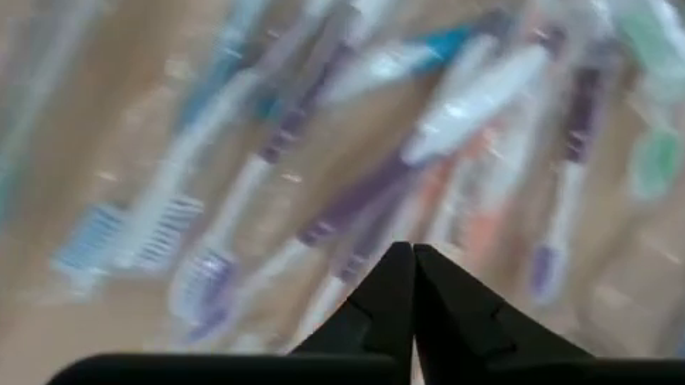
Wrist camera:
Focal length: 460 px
how about pixel (170, 326), is it farther than 10 centimetres from the camera
Yes or no?
Yes.
Compute the depth of pixel (111, 197) in camera coordinates. Use centimetres.
16.3
Length of the straight line joining pixel (496, 121) and pixel (435, 256), in centimetres?
10.0
Depth estimate for pixel (496, 121), please. Use centimetres.
17.7
Depth ordering question: pixel (435, 256) in front of pixel (186, 47) relative to the camera? Yes or no?
Yes.
Looking at this photo, what's the depth of pixel (389, 261), in centimetres?
9.3
Looking at this photo, what's the depth of pixel (372, 160), in centimetres?
17.8
How much is the distance from pixel (389, 261) to pixel (111, 197), in centimetres?
11.4
